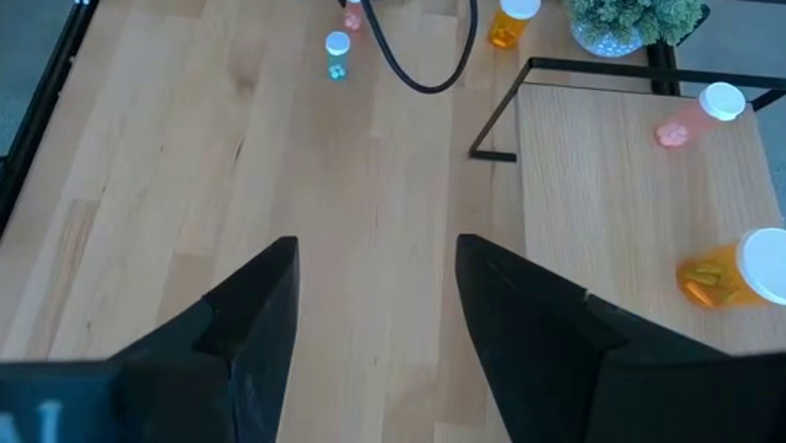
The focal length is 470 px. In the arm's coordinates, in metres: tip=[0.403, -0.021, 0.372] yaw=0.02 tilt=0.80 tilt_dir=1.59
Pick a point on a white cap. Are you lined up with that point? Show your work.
White cap: at (769, 253)
Going straight down, the gripper lands at: (348, 363)
Offset right in the picture ≈ 0.245 m
Offset up in the picture ≈ 0.046 m
Picture right, in the arm's axes = (cos(yaw), sin(yaw)) = (cos(0.02), sin(0.02)) = (1.000, 0.020)
Picture up, in the arm's axes = (-sin(yaw), cos(yaw)) = (-0.020, 1.000)
Move = offset right * picture right + offset up * picture up = 0.245 * (1.000, 0.020) + 0.046 * (-0.020, 1.000) = (0.244, 0.051) m
Goal = tip + move = (0.403, -0.021) + (0.244, 0.051) = (0.647, 0.030) m
Length of the move = sqrt(0.244^2 + 0.051^2) = 0.249 m
Lined up (within 0.02 m)? 0.249 >= 0.02, so no
